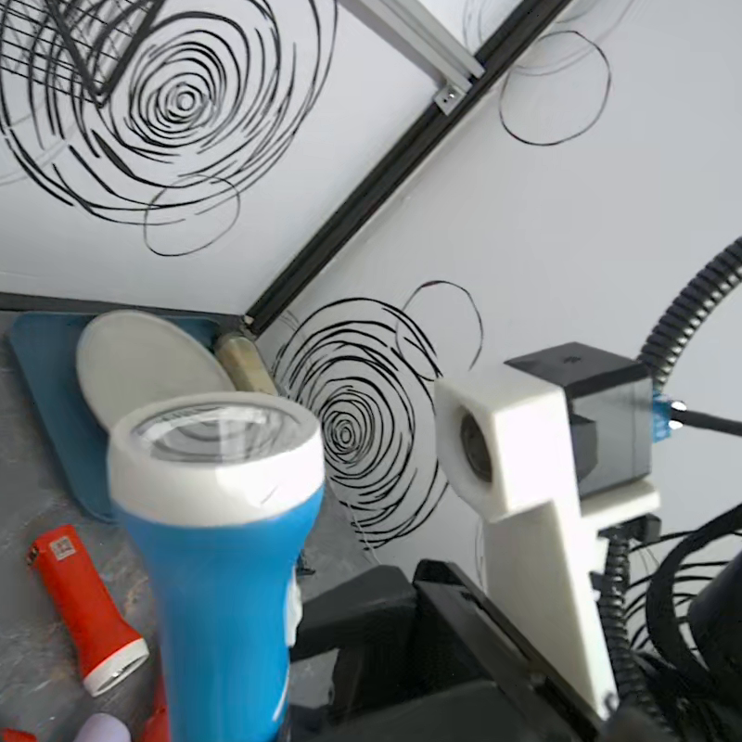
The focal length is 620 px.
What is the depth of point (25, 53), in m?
0.477
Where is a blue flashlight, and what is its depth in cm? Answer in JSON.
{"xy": [214, 461], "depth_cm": 12.2}
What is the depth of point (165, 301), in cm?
80.9
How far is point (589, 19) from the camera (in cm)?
66.6
